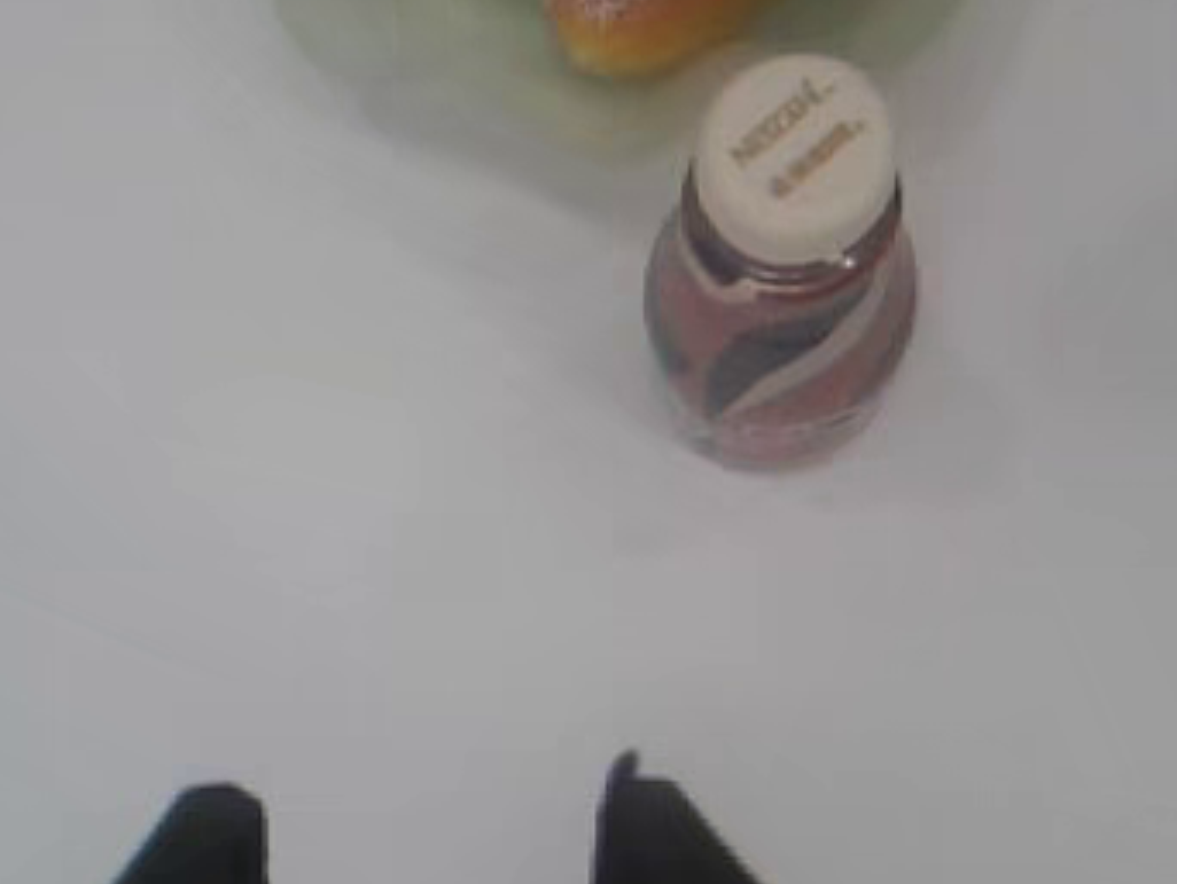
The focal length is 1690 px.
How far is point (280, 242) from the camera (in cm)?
46.1
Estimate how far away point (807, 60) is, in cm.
27.1
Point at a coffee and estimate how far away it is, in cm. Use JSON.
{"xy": [782, 276], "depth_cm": 28.9}
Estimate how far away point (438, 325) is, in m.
0.448
